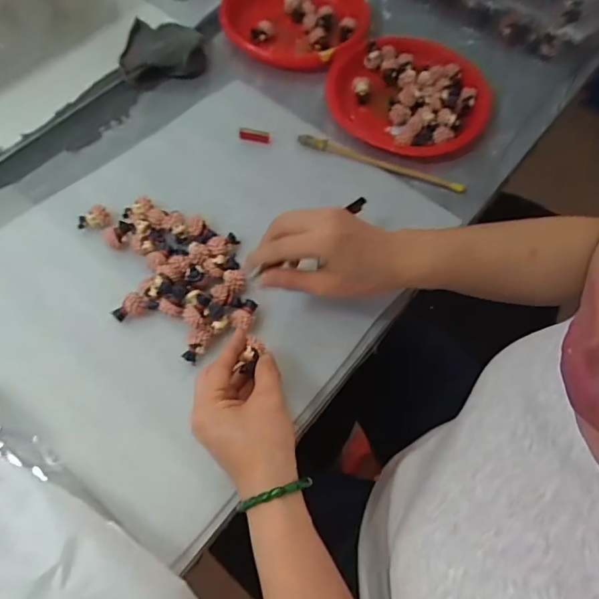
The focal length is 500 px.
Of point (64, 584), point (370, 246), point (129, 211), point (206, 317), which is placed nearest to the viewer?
point (64, 584)

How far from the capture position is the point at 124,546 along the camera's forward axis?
12.77 inches

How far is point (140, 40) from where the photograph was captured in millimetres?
554

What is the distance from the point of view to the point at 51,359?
44.0 centimetres

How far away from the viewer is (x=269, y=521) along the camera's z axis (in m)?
0.328

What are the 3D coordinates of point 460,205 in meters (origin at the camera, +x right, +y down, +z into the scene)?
(0.167, -0.098, 0.515)

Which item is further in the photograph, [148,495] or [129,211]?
[129,211]

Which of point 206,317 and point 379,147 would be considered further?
point 379,147

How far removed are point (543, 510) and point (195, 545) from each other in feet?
0.819

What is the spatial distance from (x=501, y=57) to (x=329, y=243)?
1.390 ft

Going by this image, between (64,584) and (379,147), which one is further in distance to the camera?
(379,147)

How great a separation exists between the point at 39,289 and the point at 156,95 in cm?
26.5

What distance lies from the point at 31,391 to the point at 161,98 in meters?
0.355

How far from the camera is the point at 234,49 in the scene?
60.7 cm

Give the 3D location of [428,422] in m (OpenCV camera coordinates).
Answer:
(0.197, 0.188, 0.760)

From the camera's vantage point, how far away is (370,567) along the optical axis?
460 millimetres

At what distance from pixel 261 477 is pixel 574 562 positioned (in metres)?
0.183

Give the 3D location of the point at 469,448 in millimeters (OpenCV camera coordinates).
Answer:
(107, 93, 311)

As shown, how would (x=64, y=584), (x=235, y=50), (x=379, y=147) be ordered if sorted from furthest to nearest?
(x=235, y=50) → (x=379, y=147) → (x=64, y=584)

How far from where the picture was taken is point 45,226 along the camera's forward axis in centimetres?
48.0

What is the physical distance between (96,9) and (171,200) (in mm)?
296

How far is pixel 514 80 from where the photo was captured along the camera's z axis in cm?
58.0

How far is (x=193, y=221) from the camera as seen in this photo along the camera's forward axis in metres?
0.466
